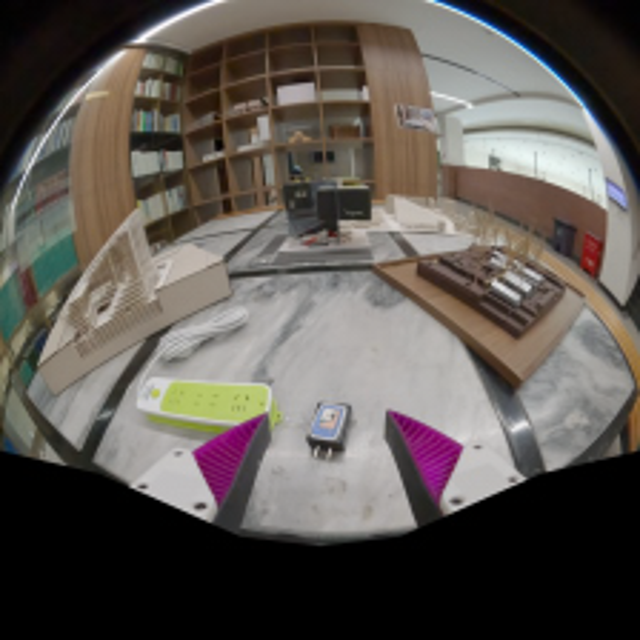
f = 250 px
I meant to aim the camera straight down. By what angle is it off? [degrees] 56 deg
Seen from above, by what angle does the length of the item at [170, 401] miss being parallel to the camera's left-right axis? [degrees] 2 deg
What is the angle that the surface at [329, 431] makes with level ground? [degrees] 2 deg
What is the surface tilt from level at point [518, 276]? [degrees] 0 deg
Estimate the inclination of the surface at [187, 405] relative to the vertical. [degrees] 88 deg
